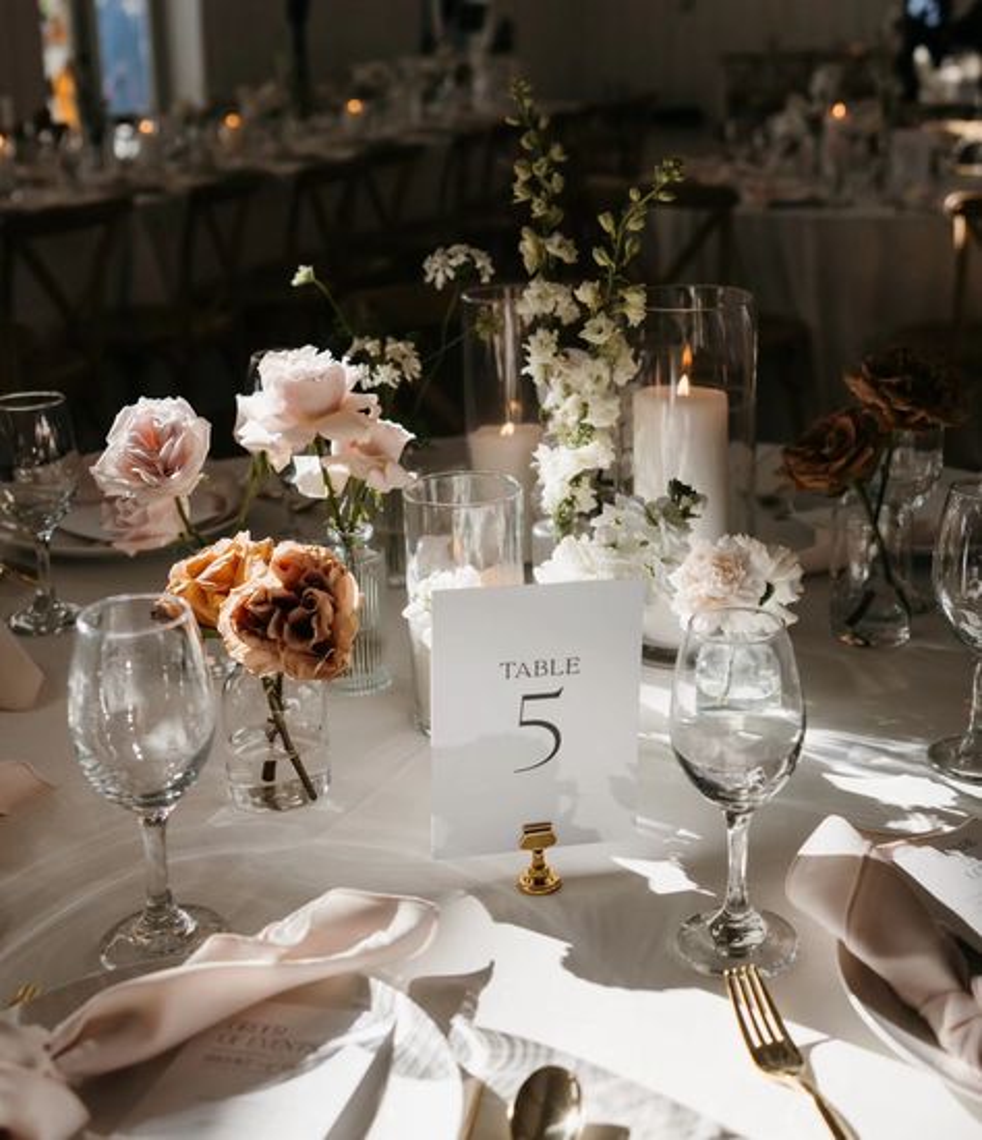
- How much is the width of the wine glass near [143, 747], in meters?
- 0.070 meters
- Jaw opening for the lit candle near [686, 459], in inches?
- 2.4 inches
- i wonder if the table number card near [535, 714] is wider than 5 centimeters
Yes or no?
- yes
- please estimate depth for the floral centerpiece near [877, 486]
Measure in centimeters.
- 182.5 centimeters
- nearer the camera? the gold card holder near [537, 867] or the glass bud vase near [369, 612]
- the gold card holder
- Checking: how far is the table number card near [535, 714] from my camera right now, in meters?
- 1.407 meters
